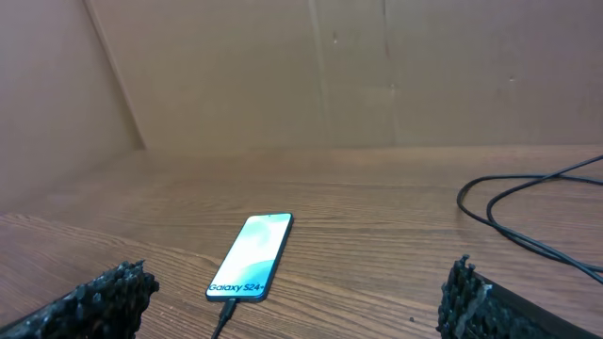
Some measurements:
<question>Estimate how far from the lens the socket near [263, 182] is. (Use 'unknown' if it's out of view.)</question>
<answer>unknown</answer>
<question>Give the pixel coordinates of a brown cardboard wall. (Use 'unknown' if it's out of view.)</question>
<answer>[378, 76]</answer>
